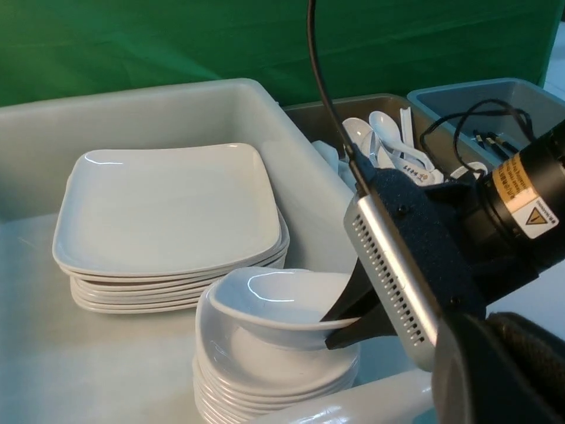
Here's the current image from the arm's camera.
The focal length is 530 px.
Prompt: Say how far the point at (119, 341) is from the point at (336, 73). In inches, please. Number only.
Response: 19.0

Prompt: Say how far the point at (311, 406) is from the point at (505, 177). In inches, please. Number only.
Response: 7.1

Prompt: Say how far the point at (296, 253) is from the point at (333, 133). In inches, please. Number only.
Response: 10.4

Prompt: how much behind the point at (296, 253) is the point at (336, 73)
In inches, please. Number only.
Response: 6.5

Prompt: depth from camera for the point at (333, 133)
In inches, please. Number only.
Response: 32.1

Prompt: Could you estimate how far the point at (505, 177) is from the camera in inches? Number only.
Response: 10.5

